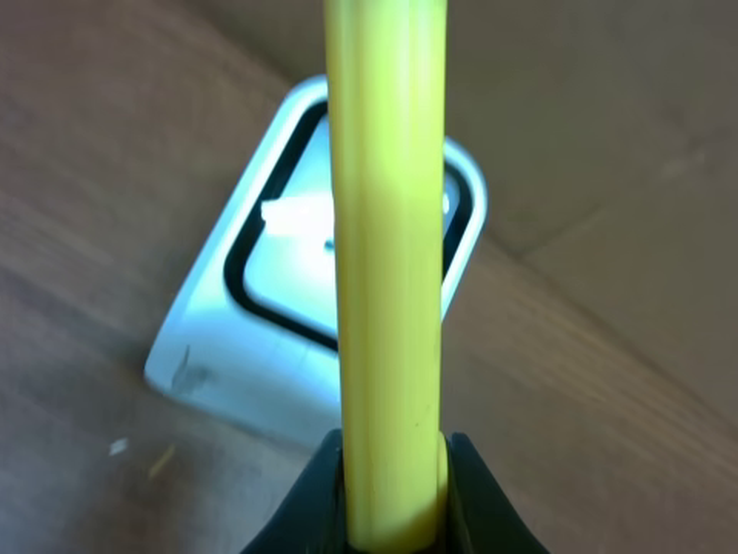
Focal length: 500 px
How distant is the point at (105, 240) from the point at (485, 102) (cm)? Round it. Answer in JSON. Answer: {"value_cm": 18}
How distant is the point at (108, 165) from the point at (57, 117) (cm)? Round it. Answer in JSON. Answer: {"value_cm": 3}
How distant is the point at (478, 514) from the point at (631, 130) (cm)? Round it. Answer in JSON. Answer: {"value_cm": 21}
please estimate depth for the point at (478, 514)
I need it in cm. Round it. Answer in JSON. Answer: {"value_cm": 6}
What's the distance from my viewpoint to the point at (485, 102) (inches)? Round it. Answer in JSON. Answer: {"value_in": 10}
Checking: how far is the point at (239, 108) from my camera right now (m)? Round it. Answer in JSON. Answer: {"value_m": 0.27}
